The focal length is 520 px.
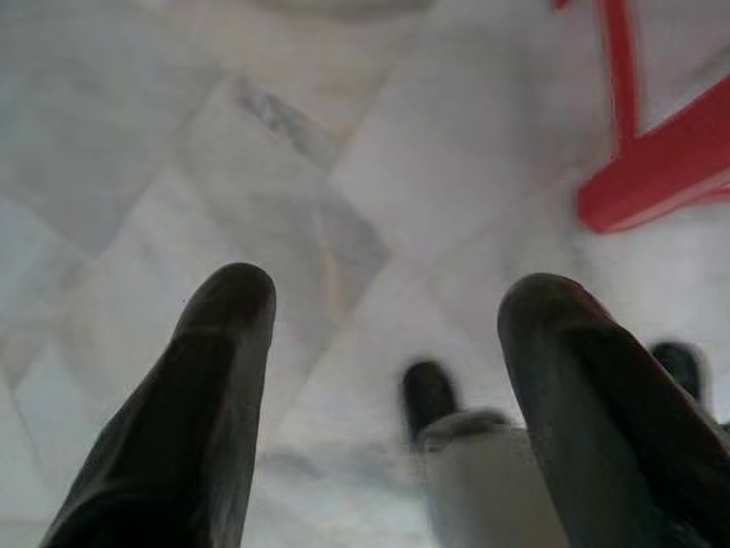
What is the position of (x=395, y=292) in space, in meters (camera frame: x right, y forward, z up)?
(0.038, 0.675, -0.024)

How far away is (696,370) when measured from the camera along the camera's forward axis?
23.75 inches

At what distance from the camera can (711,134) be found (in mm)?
428

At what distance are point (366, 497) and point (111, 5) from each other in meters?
0.851

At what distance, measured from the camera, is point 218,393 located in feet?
0.209

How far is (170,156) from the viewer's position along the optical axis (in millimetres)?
736

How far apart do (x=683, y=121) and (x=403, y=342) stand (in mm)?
381

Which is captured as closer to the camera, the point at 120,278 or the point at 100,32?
the point at 120,278

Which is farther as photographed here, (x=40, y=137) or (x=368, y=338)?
(x=40, y=137)

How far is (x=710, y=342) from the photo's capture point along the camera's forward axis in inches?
25.51

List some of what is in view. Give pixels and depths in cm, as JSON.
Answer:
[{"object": "stool", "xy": [678, 153], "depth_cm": 47.0}]

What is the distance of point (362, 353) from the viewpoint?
671 millimetres

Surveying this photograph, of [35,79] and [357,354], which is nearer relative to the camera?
[357,354]

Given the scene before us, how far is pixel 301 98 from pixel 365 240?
21.3cm

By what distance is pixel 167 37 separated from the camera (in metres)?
0.787

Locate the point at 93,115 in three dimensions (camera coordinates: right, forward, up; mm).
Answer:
(-428, 807, 250)

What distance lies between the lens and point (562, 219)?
66.6cm

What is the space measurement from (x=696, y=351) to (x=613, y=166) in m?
0.263
